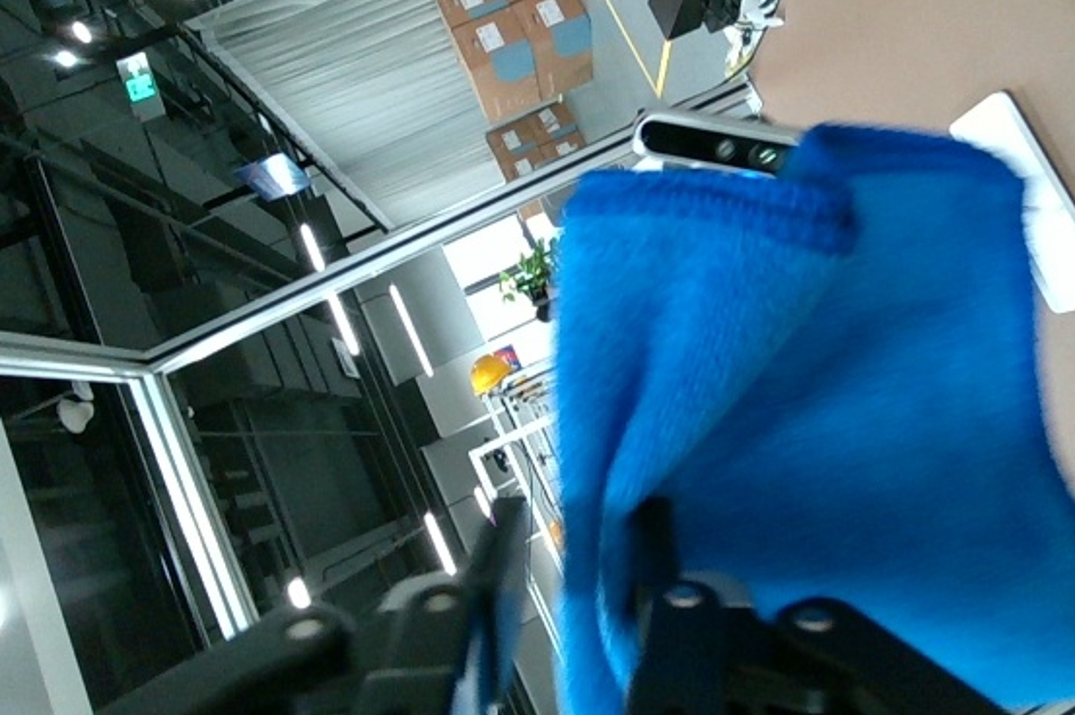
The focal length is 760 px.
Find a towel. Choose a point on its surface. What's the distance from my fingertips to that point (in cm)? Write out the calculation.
Where the fingertips would meet: pixel (577, 539), depth ≈ 16.4 cm
Towel: pixel (797, 354), depth ≈ 15.7 cm
Forward = object depth − fingertip depth = 15.7 − 16.4 = -0.7 cm
Right of the fingertips ≈ 4.6 cm
Down from the fingertips ≈ -4.1 cm
Straight-line distance = √(forward² + right² + down²) = √((-0.7)² + 4.6² + (-4.1)²) = 6.2 cm
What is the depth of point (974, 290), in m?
0.159
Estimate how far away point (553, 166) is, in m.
1.305
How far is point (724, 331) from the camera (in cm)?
14.6
